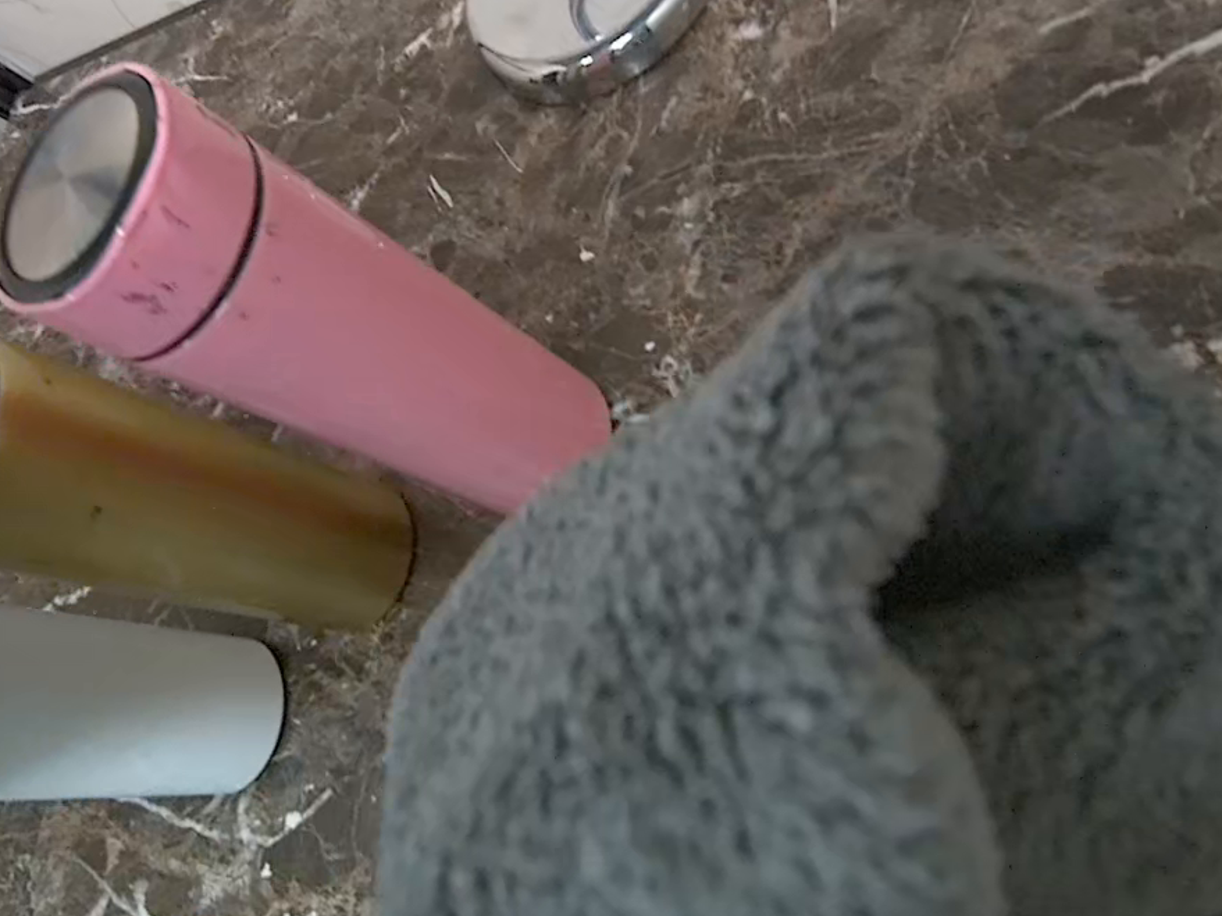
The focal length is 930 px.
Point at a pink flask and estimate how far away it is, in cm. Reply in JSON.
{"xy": [180, 250], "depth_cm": 21.3}
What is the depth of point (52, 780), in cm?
34.4
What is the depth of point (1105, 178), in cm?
31.8
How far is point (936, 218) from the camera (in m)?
0.34
